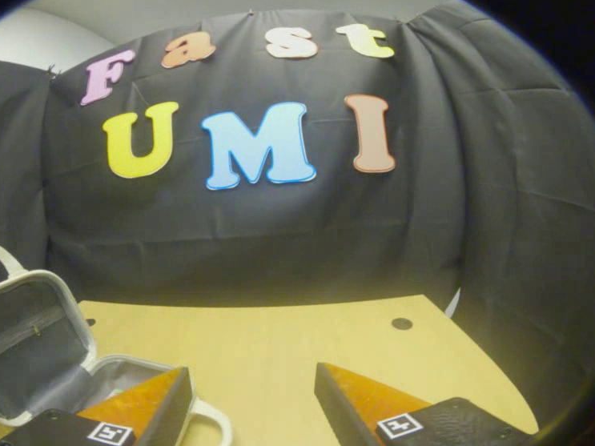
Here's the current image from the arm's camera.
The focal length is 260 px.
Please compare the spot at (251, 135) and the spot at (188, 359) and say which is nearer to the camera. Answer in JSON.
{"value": "spot at (188, 359)"}
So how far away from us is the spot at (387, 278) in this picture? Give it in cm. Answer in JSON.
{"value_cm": 80.5}
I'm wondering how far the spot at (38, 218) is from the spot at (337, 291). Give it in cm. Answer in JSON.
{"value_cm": 128.6}
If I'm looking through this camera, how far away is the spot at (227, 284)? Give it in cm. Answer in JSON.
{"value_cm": 79.0}
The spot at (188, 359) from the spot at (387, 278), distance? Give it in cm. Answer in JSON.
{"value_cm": 66.3}
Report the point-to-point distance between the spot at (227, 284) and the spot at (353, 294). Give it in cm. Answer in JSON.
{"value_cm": 42.1}
